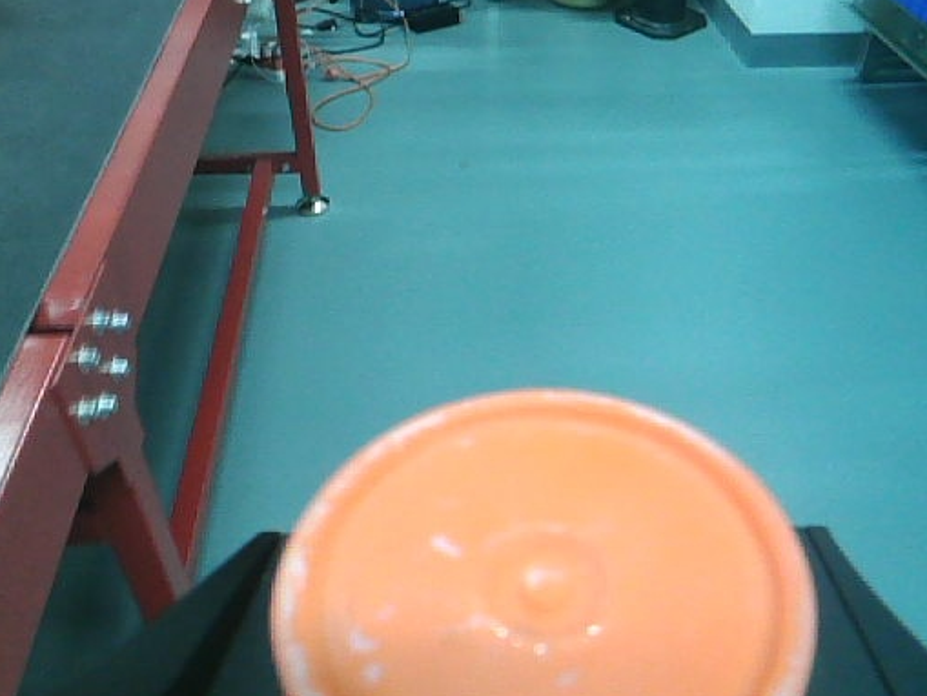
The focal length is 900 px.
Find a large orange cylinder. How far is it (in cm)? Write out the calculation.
Pixel: (545, 589)
Opposite edges: (274, 599), (814, 599)
Apparent span = 814 − 274 = 540 px
Real span ≈ 5.2 cm
Depth = focal length × real span / apparent span = 900 × 5.2 / 540 = 8.7 cm
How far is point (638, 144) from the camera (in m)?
2.322
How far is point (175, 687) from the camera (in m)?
0.087
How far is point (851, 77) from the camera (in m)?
2.649
